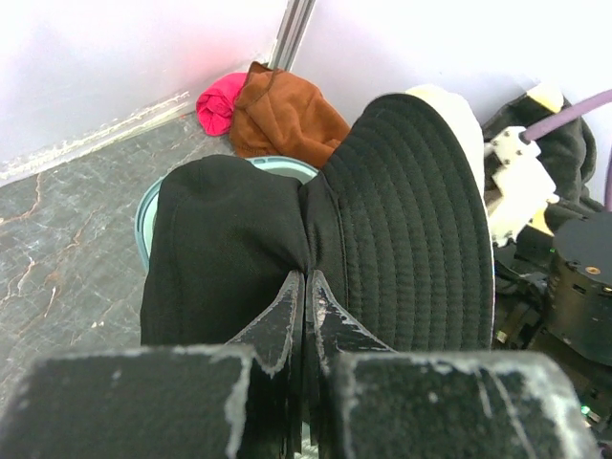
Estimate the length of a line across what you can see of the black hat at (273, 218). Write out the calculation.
Real span ≈ 14.1 cm
Edge pixels: (157, 216), (487, 224)
Span in pixels = √((487 − 157)² + (224 − 216)²) = 330 px
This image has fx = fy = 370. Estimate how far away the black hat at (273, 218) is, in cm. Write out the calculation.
Distance = focal length × real span / span in pixels = 370 × 14.1 / 330 = 15.8 cm
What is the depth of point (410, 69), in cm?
57.0
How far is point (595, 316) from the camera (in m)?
0.174
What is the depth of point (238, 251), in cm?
15.2
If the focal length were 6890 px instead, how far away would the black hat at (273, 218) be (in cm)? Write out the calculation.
Distance = focal length × real span / span in pixels = 6890 × 14.1 / 330 = 294.4 cm
